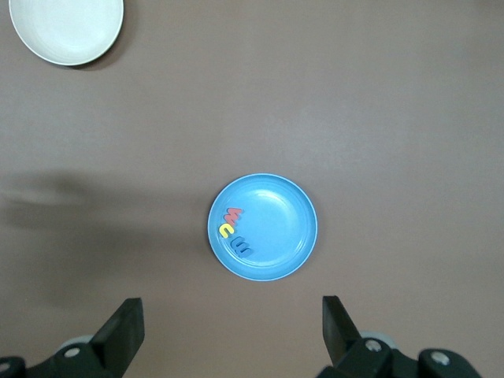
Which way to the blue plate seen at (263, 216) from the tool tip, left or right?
right
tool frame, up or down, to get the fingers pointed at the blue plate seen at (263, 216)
down
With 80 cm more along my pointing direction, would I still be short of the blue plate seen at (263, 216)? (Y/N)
N
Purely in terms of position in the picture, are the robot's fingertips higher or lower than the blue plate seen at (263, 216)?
lower
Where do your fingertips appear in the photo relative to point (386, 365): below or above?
above
